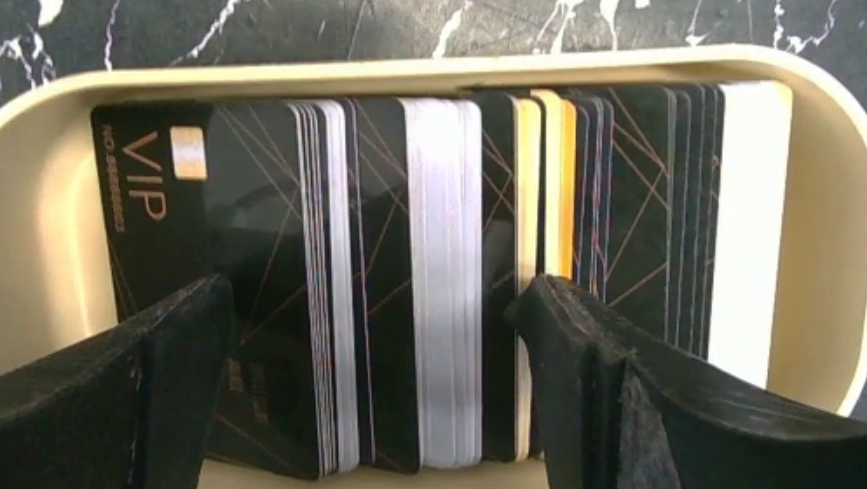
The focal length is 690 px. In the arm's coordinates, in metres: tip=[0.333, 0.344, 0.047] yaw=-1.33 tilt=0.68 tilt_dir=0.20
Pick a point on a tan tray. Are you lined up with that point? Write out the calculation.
Tan tray: pixel (21, 283)
Where the gripper would land if lowered vertically: (379, 288)
Offset right in the image ~ -0.077 m
Offset up in the image ~ 0.000 m
Image right, in the arm's axes = (cos(yaw), sin(yaw)) = (cos(-1.33), sin(-1.33)) = (0.238, -0.971)
Image up, in the arm's axes = (-sin(yaw), cos(yaw)) = (0.971, 0.238)
Move = offset right * image right + offset up * image up = -0.077 * (0.238, -0.971) + 0.000 * (0.971, 0.238) = (-0.018, 0.075) m
Goal = tip + move = (0.333, 0.344) + (-0.018, 0.075) = (0.315, 0.419) m
Length of the move = sqrt((-0.018)**2 + 0.075**2) = 0.077 m
Lined up (within 0.02 m)? 0.077 >= 0.02, so no
